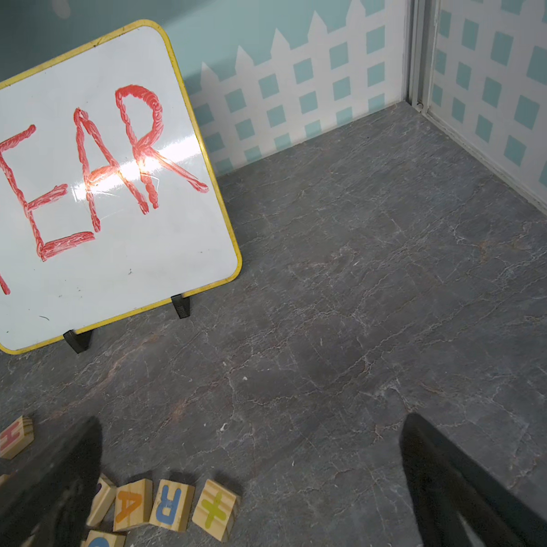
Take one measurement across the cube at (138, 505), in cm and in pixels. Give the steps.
Physical span ≈ 3.4 cm
Opposite edges: (115, 504), (152, 506)
Apparent span = √((152 − 115)² + (506 − 504)²) = 37 px
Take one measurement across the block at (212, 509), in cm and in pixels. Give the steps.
Physical span ≈ 3.3 cm
Opposite edges: (198, 504), (235, 517)
Apparent span = √((235 − 198)² + (517 − 504)²) = 39 px
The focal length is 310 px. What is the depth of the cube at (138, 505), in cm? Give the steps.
Depth = focal length × physical span / apparent span = 310 × 3.4 / 37 = 28.5 cm
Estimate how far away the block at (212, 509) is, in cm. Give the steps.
Depth = focal length × physical span / apparent span = 310 × 3.3 / 39 = 26.2 cm
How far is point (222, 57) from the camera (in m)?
0.48
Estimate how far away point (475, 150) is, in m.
0.48
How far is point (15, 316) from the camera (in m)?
0.40
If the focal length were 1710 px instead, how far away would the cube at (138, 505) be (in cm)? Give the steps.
Depth = focal length × physical span / apparent span = 1710 × 3.4 / 37 = 157.1 cm
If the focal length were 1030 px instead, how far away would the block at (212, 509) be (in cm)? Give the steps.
Depth = focal length × physical span / apparent span = 1030 × 3.3 / 39 = 87.2 cm
